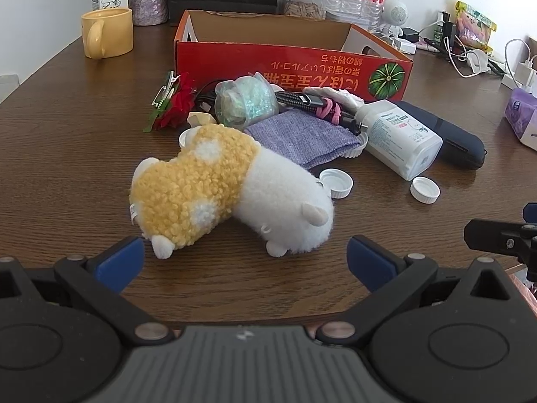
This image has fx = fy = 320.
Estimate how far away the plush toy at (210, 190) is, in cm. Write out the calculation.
Physical size ≈ 12.6 cm
Edges: (130, 192), (324, 189)
Size in pixels = √((324 − 130)² + (192 − 189)²) = 194 px
Depth = focal length × physical size ÷ size in pixels = 320 × 12.6 ÷ 194 = 20.8 cm
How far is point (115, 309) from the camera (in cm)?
6.5
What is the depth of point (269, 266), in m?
0.204
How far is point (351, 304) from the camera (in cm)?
18.2
